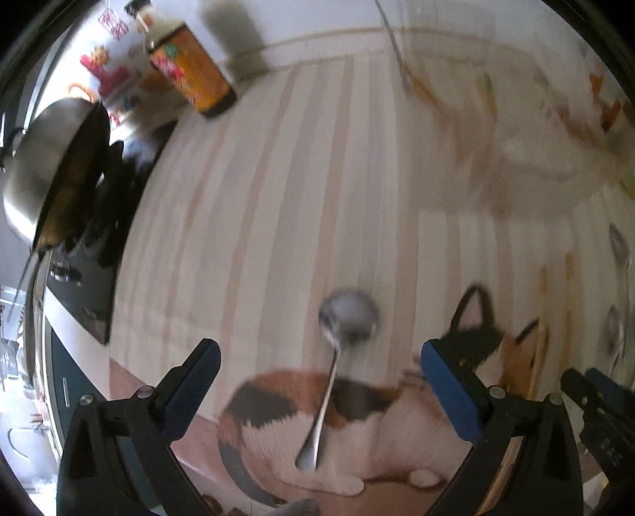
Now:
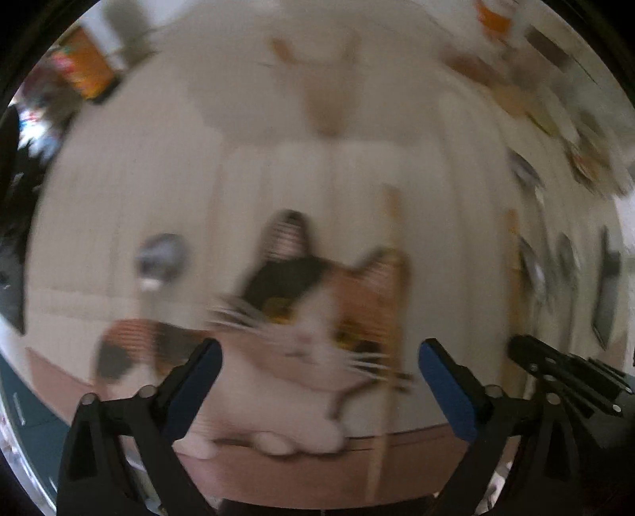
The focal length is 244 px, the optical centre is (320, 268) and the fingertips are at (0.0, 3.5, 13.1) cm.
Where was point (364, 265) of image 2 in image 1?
[522, 333]
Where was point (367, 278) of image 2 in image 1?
[523, 344]
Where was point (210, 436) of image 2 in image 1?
[365, 476]
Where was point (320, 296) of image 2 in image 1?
[492, 359]
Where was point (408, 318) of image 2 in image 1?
[543, 375]
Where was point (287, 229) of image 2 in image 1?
[470, 299]
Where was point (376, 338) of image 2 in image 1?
[524, 393]
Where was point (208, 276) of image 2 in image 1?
[399, 339]
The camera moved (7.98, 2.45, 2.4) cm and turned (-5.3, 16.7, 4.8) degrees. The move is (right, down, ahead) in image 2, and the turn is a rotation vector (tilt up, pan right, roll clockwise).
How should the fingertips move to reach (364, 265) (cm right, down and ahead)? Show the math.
In image 1: (522, 333)
Lens distortion: too large to triangulate
Estimated depth: about 14.1 cm
Right of the camera = (x - centre x) * depth / focal length = (364 - 320) * 14.1 / 244 = 2.5 cm
Down from the camera = (y - centre y) * depth / focal length = (265 - 268) * 14.1 / 244 = -0.2 cm
From the fingertips = (right, down, depth) - fingertips = (2.5, -0.2, 14.1) - (0.0, 3.5, 13.1) = (2.5, -3.7, 1.0) cm
Between the fingers? no
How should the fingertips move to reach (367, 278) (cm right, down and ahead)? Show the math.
In image 1: (523, 344)
Lens distortion: too large to triangulate
Estimated depth: about 14.0 cm
Right of the camera = (x - centre x) * depth / focal length = (367 - 320) * 14.0 / 244 = 2.7 cm
Down from the camera = (y - centre y) * depth / focal length = (278 - 268) * 14.0 / 244 = 0.6 cm
From the fingertips = (right, down, depth) - fingertips = (2.7, 0.6, 14.0) - (0.0, 3.5, 13.1) = (2.7, -2.9, 0.9) cm
Between the fingers? no
